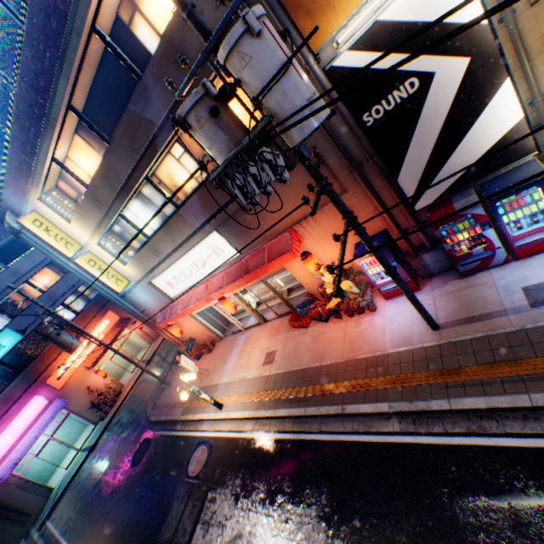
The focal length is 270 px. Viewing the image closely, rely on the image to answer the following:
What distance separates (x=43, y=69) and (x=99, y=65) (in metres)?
1.51

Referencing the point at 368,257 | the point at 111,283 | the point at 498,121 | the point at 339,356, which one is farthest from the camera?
the point at 111,283

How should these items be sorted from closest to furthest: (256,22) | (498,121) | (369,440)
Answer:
(256,22), (498,121), (369,440)

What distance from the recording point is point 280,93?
381 centimetres

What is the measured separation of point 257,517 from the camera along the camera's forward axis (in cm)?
749

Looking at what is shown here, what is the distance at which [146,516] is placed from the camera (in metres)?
10.7

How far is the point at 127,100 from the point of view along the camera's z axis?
29.9 ft

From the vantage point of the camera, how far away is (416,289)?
8.60 metres

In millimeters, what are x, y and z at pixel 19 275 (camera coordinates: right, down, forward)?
(-19950, 303, 21531)

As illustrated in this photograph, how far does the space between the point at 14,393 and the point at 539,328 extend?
28.1m

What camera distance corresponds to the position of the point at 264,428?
9.48m

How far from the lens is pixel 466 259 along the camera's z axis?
749 cm

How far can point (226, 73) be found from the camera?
4.02m

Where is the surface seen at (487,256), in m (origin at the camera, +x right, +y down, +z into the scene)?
(5.72, -0.42, 7.21)

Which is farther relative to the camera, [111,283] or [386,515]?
[111,283]

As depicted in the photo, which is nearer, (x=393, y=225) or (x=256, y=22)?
(x=256, y=22)

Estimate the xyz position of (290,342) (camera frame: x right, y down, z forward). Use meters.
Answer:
(0.77, 2.97, 11.52)

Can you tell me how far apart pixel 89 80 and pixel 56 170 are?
15.7ft

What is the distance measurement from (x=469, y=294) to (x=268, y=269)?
237 inches

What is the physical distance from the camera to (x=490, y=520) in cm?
459

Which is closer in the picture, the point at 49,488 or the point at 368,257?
the point at 368,257

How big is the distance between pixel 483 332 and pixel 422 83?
5782 mm

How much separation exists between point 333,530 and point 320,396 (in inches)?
121
